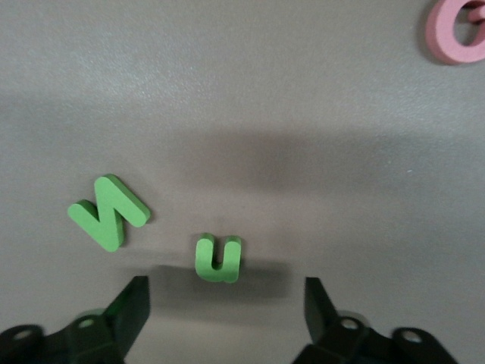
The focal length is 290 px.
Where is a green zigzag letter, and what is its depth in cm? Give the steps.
Location: (117, 201)
Opposite edges: (88, 234), (130, 192)
Span in the image = √((130 − 88)² + (234 − 192)²) = 59 px
True span ≈ 3.1 cm
Distance from the camera = focal length × true span ÷ span in the image = 290 × 3.1 ÷ 59 = 15.2 cm
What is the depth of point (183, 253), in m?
0.16
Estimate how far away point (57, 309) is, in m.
0.17
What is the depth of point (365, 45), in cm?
13.9
